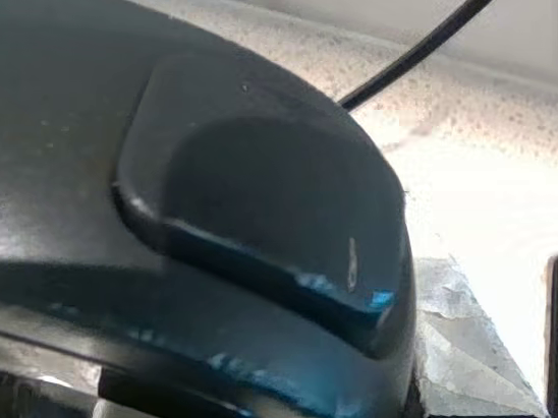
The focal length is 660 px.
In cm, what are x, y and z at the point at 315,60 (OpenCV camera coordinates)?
(1.9, -8.0, 36.5)

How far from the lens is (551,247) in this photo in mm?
360

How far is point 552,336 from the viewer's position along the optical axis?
32.7cm

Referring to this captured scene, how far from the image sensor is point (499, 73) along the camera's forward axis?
0.365 metres

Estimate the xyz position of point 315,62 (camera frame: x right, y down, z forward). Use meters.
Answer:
(0.019, -0.079, 0.366)

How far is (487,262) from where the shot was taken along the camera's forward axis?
349 millimetres

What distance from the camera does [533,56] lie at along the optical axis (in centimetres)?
35.3

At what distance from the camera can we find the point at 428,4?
340 mm

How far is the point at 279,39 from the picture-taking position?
37.1 cm

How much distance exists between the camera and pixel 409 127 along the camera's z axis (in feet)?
1.257

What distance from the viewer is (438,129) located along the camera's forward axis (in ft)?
1.254

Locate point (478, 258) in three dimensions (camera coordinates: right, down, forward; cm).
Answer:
(10.3, 2.6, 35.0)
